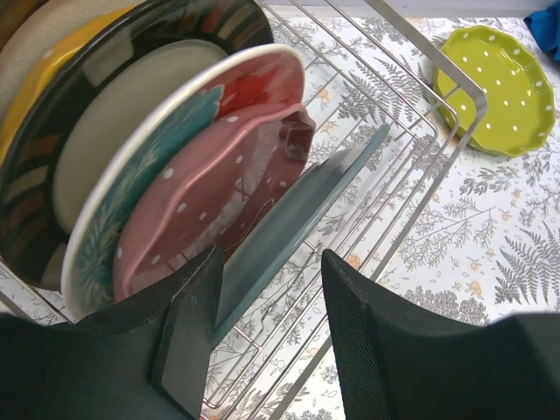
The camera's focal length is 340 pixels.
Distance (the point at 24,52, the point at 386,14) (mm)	316
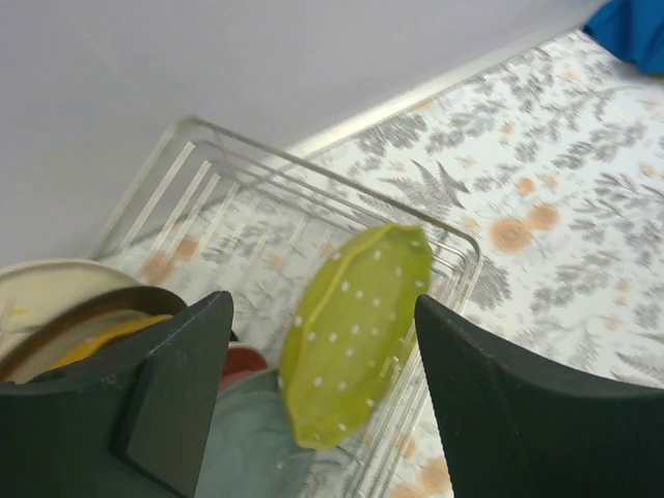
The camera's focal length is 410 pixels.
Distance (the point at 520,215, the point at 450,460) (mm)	379
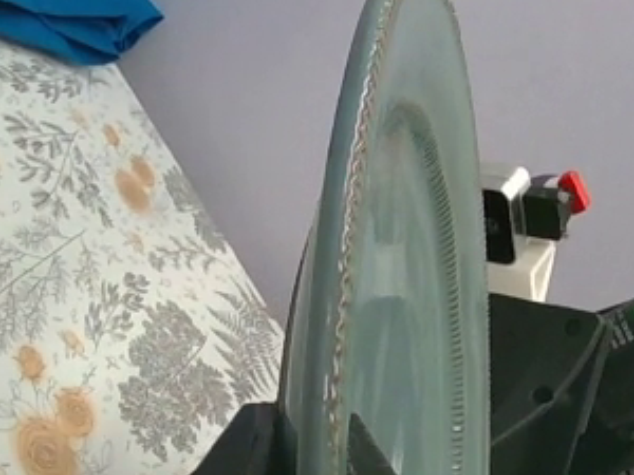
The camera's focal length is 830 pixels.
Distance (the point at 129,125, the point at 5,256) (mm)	261
